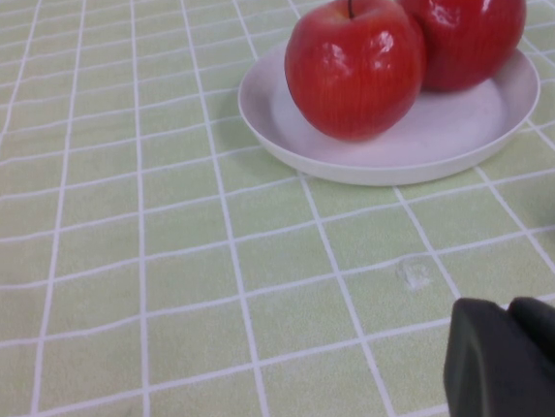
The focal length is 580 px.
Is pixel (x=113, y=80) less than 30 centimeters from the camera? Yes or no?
no

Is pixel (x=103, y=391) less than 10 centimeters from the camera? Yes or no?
no

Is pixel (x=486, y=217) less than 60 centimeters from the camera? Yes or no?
yes

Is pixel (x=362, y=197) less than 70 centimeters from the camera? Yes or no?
yes

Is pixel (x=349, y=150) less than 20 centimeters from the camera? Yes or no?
no

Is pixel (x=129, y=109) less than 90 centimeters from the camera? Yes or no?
yes

